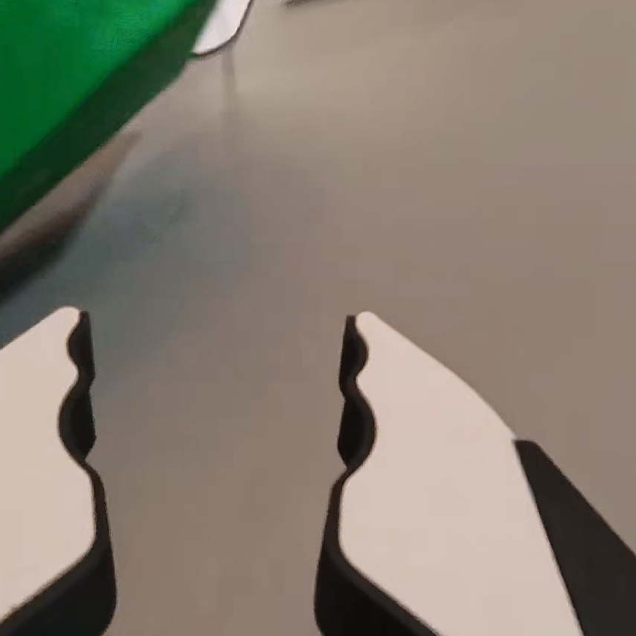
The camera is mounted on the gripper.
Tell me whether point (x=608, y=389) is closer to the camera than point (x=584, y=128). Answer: yes
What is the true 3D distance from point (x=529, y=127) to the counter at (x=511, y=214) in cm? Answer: About 7.1 centimetres apart.
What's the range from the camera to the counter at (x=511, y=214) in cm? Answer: The camera is 32.3 centimetres from the counter at (x=511, y=214).
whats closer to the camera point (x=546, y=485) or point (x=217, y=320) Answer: That would be point (x=546, y=485).
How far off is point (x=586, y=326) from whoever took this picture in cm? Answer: Roughly 27.2 centimetres.
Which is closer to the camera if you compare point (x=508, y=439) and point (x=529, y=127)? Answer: Point (x=508, y=439) is the nearer one.
